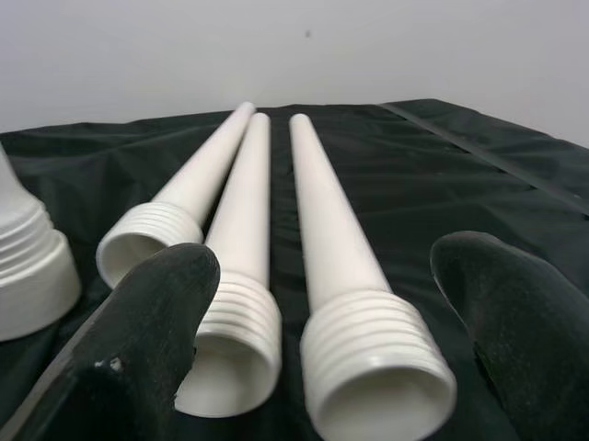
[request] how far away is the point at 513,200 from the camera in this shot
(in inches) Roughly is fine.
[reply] Maybe 10 in.
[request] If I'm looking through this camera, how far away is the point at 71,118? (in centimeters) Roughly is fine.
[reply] About 45 cm.
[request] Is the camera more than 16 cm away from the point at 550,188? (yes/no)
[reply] Yes.
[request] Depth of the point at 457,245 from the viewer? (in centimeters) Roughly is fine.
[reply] Looks like 9 cm.
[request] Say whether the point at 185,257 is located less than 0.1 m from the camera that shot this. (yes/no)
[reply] Yes.
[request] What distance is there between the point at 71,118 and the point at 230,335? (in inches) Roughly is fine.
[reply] Around 18 in.
